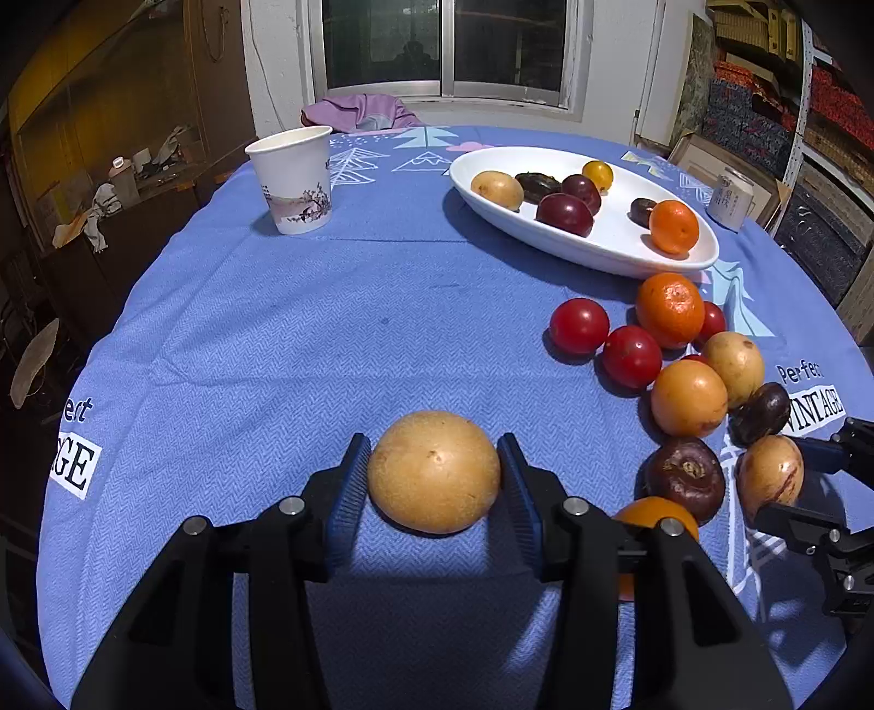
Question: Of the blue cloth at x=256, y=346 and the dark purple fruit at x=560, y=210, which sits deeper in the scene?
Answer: the dark purple fruit

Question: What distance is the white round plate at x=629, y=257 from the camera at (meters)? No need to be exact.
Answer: 0.17 meters

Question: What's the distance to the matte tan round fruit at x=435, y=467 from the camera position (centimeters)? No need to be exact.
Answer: 10 centimeters

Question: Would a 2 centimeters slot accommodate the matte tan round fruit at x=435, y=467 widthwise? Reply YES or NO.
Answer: NO

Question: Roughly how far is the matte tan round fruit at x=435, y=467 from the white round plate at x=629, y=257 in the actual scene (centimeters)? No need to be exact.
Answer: 16 centimeters

